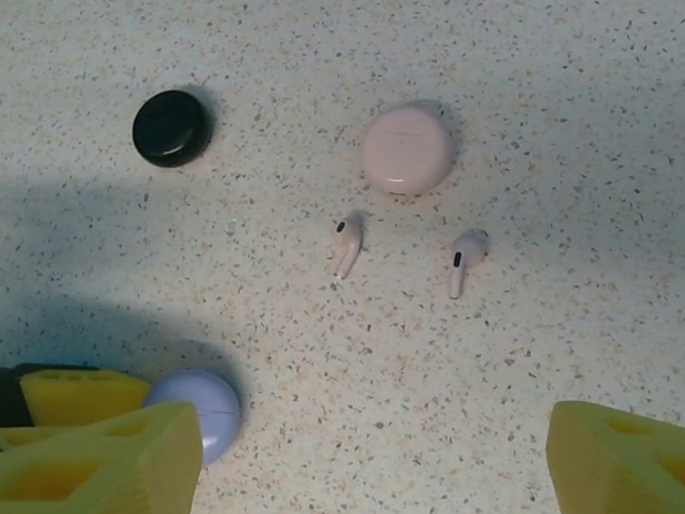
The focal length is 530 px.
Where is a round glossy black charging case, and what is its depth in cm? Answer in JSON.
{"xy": [172, 128], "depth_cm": 31.4}
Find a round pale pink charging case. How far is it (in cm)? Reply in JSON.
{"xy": [406, 148], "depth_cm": 27.5}
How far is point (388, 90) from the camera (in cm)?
30.8
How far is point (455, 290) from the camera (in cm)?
26.1
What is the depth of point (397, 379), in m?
0.263
